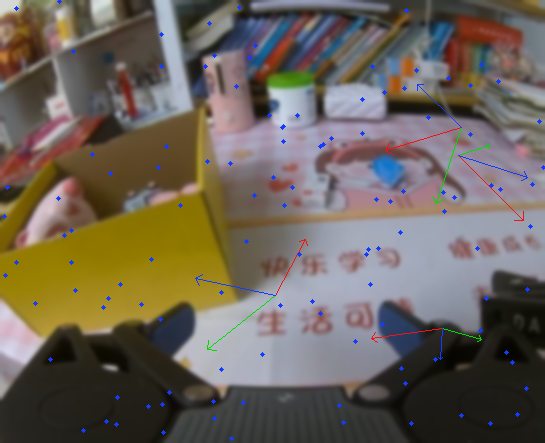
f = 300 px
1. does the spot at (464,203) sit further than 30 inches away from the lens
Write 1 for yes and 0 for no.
0
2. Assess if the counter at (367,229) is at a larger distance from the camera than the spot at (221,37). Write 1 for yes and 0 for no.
0
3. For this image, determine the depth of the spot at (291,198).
about 15.1 inches
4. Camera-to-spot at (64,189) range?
about 9.6 inches
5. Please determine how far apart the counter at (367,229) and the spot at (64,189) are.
about 12.7 inches
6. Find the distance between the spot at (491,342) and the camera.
about 2.6 inches
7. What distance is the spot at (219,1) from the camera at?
about 23.6 inches
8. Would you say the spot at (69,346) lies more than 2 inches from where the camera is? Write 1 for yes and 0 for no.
1
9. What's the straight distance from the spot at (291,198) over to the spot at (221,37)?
about 19.2 inches
